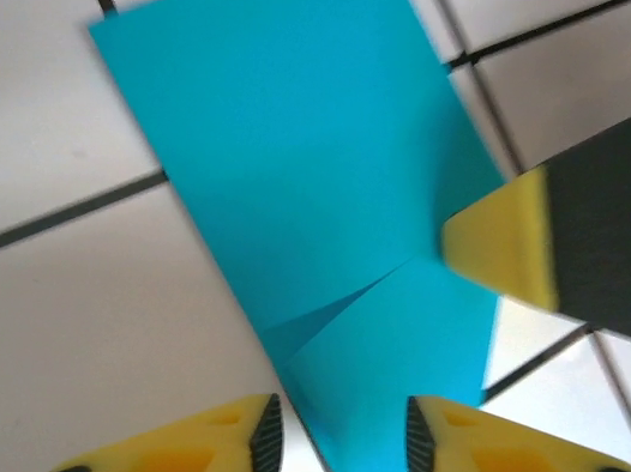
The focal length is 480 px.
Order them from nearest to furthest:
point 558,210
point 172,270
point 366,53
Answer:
point 558,210 < point 172,270 < point 366,53

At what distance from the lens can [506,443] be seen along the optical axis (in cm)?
6.8

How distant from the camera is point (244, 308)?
130 millimetres

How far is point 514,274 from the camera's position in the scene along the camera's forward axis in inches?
4.53

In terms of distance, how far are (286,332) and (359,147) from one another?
5.9 cm

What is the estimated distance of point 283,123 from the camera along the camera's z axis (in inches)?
5.48

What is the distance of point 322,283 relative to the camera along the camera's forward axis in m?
0.14

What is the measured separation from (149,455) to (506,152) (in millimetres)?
139

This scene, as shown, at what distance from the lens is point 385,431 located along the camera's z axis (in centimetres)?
13.5

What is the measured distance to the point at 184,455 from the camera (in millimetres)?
72

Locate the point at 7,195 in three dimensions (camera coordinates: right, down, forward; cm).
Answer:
(-7.6, -1.0, 12.0)

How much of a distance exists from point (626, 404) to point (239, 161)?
0.15 m

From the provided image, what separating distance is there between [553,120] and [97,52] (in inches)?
5.77

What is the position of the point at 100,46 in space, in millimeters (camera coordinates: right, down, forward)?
(-57, -51, 129)

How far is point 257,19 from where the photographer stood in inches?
5.53

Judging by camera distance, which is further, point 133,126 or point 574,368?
point 574,368

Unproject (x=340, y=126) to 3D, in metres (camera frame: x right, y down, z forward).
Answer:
(0.007, -0.033, 0.143)

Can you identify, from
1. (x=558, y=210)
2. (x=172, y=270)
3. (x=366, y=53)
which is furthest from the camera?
(x=366, y=53)

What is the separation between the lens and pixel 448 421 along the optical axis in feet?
0.25

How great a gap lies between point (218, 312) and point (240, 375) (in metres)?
0.02

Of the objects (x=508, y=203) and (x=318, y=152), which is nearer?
(x=508, y=203)
